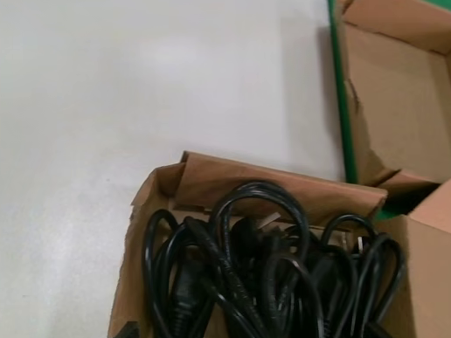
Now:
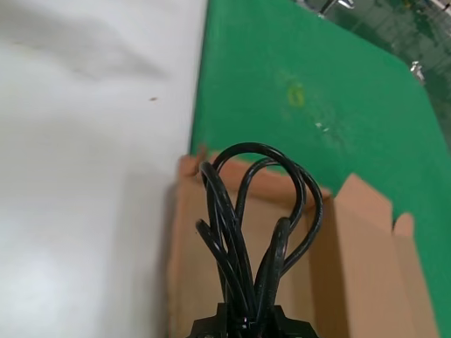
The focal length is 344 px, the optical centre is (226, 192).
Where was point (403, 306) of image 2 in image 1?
out of view
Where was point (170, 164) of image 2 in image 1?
[315, 11]
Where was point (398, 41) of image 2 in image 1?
out of view
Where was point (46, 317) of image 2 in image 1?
[247, 123]
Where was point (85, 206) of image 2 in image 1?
[254, 42]
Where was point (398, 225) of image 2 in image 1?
out of view
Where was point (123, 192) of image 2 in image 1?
[282, 32]
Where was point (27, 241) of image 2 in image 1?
[218, 67]
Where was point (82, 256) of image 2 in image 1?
[262, 80]
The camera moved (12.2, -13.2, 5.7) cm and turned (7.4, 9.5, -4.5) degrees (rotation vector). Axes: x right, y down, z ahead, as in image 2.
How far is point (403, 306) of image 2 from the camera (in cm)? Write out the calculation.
Match in image 1: out of view, so can't triangulate
Depth by eye ≈ 47.2 cm
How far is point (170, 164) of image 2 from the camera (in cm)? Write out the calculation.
Match in image 1: (315, 11)
Lens distortion: small
Without the rotation = (315, 11) rotated by (-7.4, -9.5, 4.5) degrees = (264, 73)
Shift in x = 264 - 170 = 94 px
Pixels from centre = 264 - 226 = 38 px
Depth = (focal length × move right - pixels from centre × move ahead) / shift = (344 × 12.2 - 38 × 5.7) / 94 = (4196.8 - 216.6) / 94 = 3980.2 / 94 = 42.3 cm
